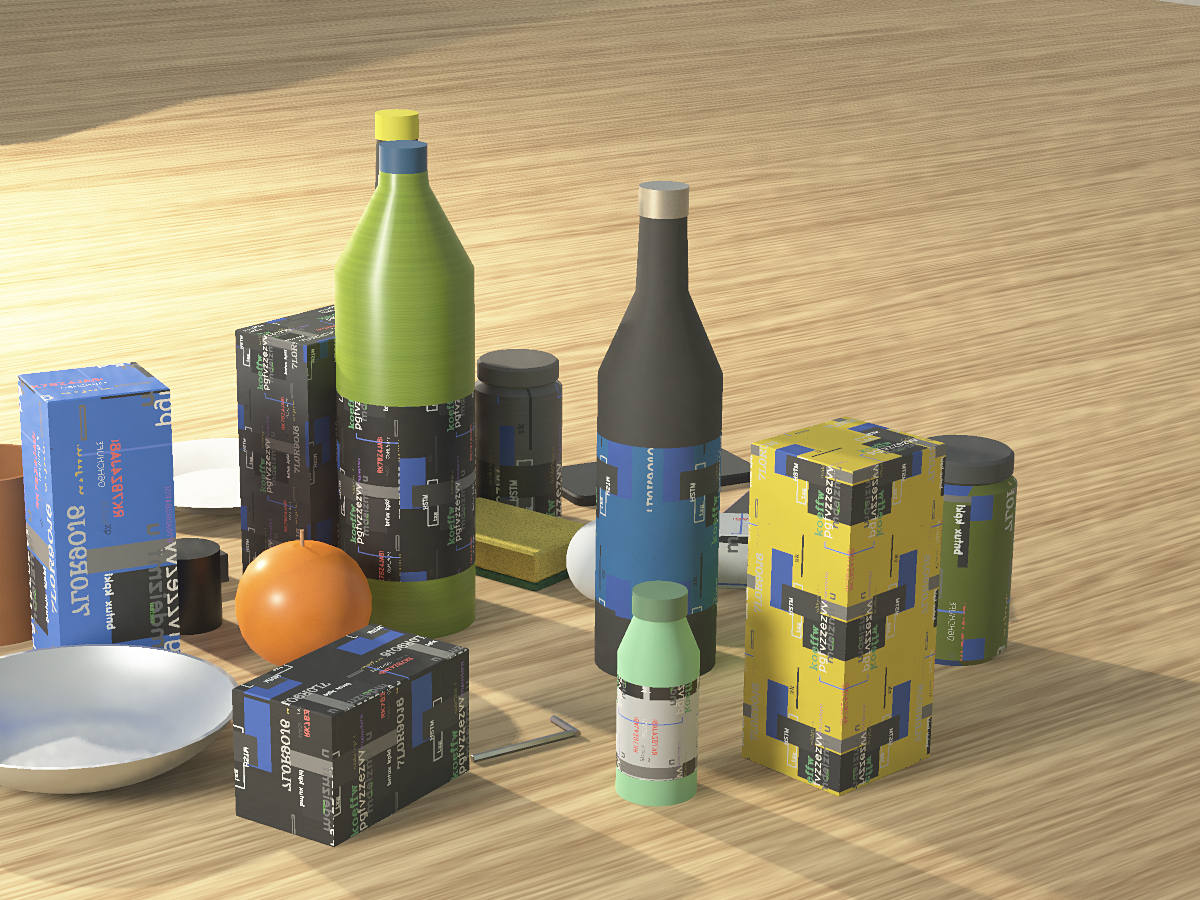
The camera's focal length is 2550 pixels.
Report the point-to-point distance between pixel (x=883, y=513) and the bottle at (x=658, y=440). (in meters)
Somewhere around 0.19 m.
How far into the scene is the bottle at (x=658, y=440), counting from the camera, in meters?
Roughly 1.51 m from the viewpoint.
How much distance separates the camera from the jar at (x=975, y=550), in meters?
Maybe 1.56 m.
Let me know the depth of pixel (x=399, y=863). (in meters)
Close to 1.32 m.
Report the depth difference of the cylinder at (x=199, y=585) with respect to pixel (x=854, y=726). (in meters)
Looks like 0.22 m.
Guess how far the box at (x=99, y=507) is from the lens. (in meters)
I'd estimate 1.50 m.
